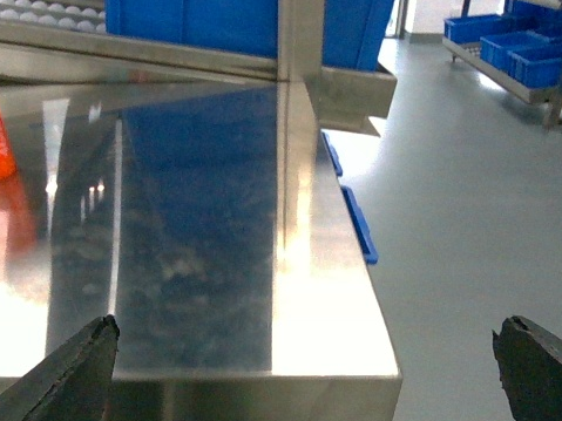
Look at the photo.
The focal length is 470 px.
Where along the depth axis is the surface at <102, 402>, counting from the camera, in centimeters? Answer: ~9.2 centimeters
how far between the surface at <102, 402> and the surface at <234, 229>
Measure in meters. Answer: ~0.259 meters
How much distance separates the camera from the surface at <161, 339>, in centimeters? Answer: ~24.5 centimeters
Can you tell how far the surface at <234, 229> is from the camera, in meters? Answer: ~0.349 meters
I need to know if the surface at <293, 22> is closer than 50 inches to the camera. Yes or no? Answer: yes
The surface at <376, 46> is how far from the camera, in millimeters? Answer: ~784 millimeters
